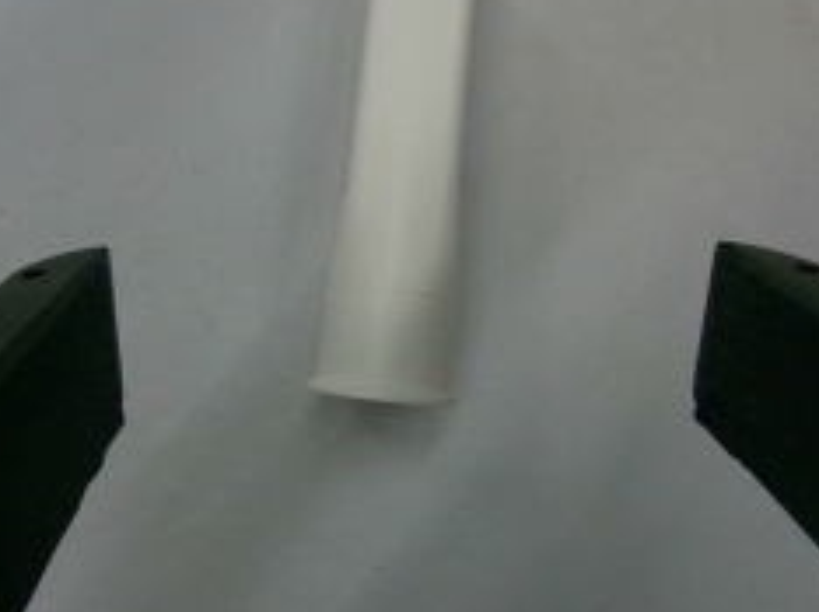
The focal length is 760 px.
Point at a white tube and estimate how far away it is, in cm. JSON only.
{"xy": [400, 162], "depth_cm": 14.3}
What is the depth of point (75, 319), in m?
0.085
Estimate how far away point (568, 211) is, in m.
0.161
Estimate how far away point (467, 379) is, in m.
0.158
